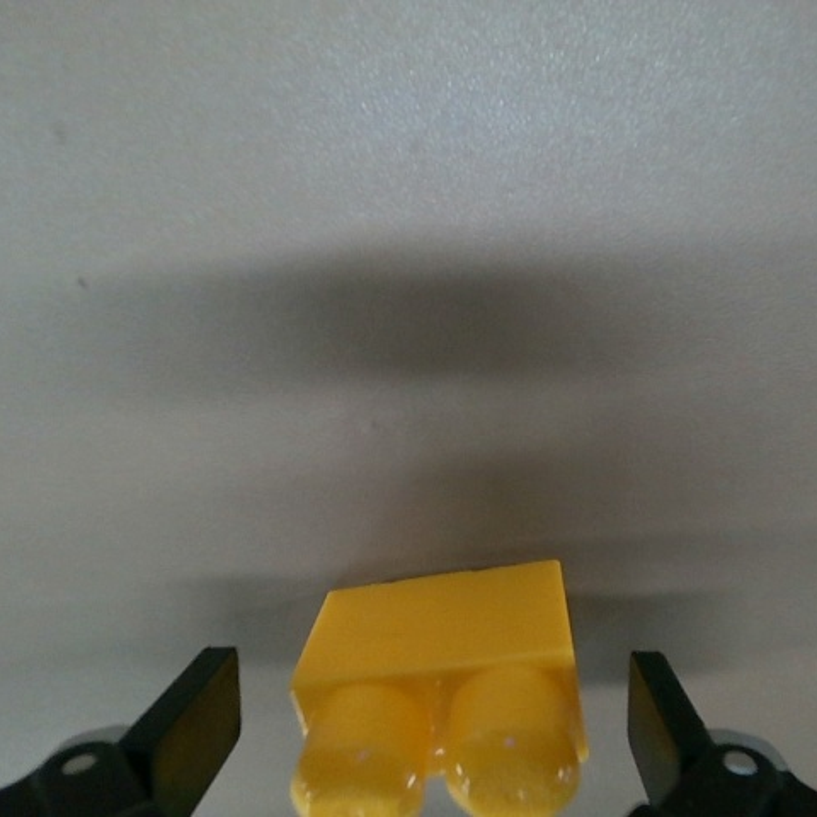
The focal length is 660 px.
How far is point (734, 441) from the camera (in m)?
0.159
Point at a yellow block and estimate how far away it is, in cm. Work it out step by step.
Location: (426, 676)
Opposite edges: (291, 689), (577, 689)
Size in the image = 577 − 291 = 286 px
True size ≈ 6.1 cm
Distance = focal length × true size / size in the image = 660 × 6.1 / 286 = 14.1 cm
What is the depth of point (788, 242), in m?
0.144
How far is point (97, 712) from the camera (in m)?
0.190
